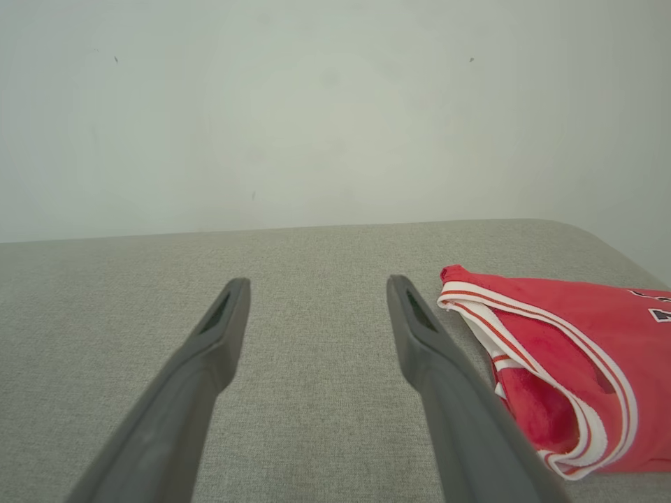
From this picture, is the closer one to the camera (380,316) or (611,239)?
(380,316)

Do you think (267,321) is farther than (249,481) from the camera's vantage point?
Yes

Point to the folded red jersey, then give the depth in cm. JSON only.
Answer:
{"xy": [617, 370], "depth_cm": 18.7}

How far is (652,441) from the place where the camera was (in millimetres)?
162

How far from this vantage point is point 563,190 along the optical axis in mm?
619

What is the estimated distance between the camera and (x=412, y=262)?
366mm

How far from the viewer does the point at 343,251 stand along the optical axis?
39.4 centimetres

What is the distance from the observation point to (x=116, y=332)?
28.3cm

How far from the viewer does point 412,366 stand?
0.277 feet

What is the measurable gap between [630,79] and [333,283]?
0.592m

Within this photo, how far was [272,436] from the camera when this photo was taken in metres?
0.200

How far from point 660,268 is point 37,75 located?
1.208 metres

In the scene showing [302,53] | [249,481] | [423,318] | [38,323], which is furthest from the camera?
[302,53]

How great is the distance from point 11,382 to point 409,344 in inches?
12.57

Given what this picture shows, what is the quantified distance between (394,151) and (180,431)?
23.27 inches

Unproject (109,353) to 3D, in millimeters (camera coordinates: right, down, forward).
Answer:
(-181, 82, 263)

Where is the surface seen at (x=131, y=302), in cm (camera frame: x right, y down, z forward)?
(-19.5, 4.9, 31.9)

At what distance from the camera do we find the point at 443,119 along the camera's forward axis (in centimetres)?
57.6
